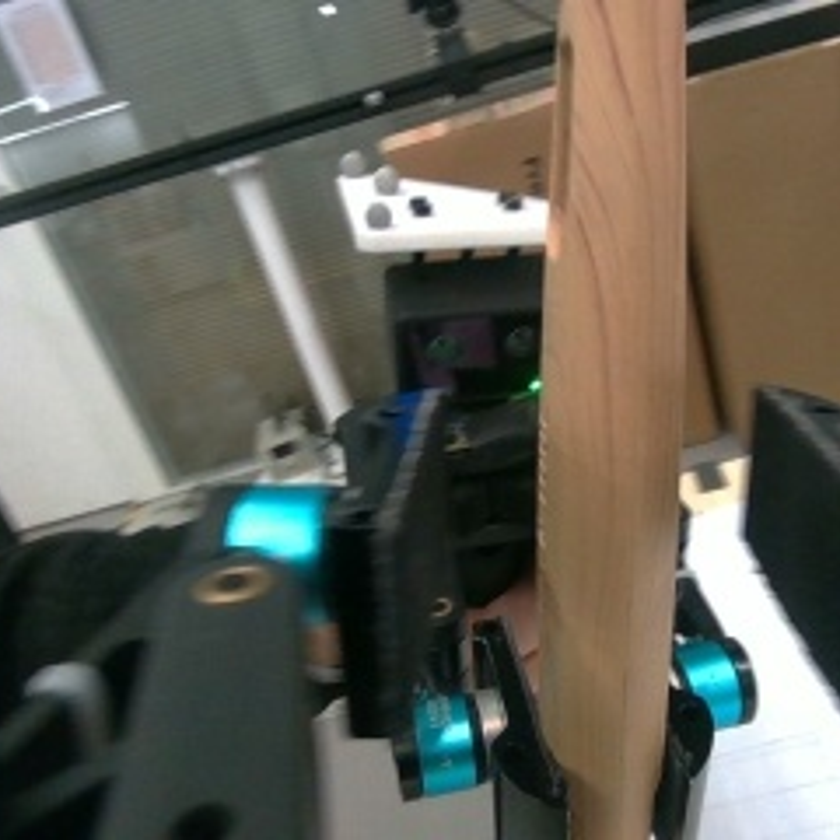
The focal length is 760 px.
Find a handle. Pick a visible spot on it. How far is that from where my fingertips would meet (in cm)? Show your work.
Where the fingertips would meet: at (581, 463), depth ~ 11.2 cm
Handle: at (617, 351), depth ~ 8.5 cm
Ahead = object depth - fingertip depth = 8.5 - 11.2 = -2.7 cm
Right of the fingertips ~ 0.2 cm
Down from the fingertips ~ -1.4 cm
Distance = sqrt(ahead**2 + right**2 + down**2) = sqrt((-2.7)**2 + 0.2**2 + (-1.4)**2) = 3.0 cm
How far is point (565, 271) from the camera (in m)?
0.086
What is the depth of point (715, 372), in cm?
197.6
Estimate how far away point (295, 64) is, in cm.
228.8
